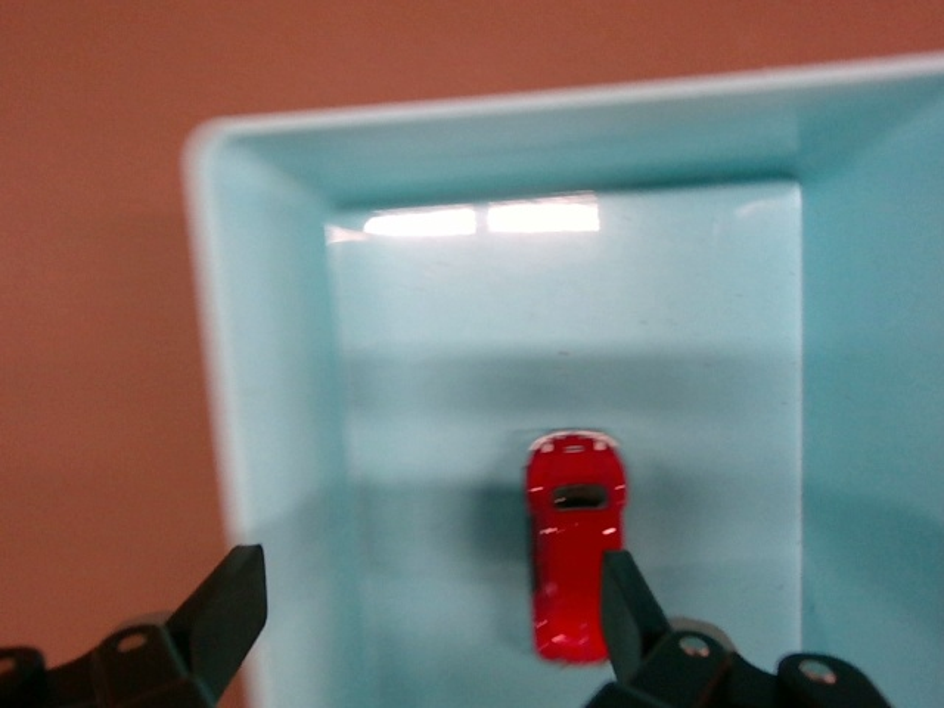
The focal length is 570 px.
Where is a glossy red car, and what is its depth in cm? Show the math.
Pixel: (575, 480)
Opposite edges: (577, 431), (577, 661)
Size in pixels = 661 − 431 = 230 px
True size ≈ 10.3 cm
Depth = focal length × true size ÷ size in pixels = 570 × 10.3 ÷ 230 = 25.5 cm
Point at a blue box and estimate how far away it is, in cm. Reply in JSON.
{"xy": [689, 269], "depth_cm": 27.2}
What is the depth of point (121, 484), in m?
0.30
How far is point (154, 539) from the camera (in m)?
0.30
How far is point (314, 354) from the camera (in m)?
0.26
